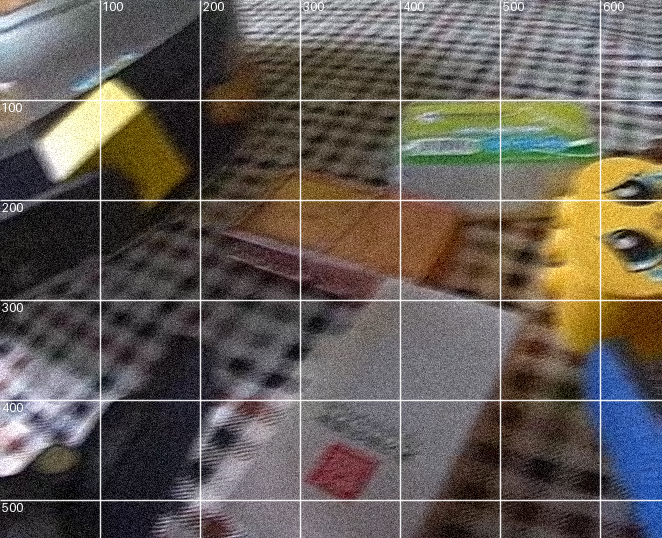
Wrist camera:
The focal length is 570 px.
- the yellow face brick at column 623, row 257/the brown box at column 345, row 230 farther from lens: brown box
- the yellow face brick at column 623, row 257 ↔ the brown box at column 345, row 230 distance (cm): 8.8
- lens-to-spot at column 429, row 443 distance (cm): 11.7
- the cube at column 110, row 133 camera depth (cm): 13.0
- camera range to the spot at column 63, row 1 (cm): 36.5
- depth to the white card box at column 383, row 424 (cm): 12.3
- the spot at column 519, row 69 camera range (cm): 28.1
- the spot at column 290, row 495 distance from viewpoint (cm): 11.4
